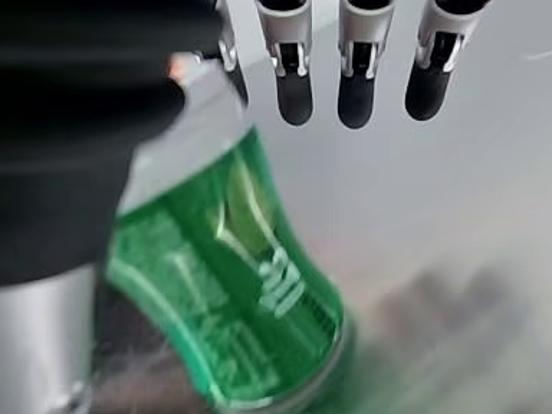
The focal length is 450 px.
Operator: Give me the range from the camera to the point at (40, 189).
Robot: ~5.9 cm
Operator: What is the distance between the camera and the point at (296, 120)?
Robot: ~19.2 cm
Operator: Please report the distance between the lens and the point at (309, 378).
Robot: ~20.1 cm
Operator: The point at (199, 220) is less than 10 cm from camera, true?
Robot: no
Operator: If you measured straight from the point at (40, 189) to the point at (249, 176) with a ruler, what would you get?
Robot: ~10.6 cm
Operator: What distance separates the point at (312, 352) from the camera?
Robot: ~19.9 cm
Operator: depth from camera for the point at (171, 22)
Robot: ~5.5 cm
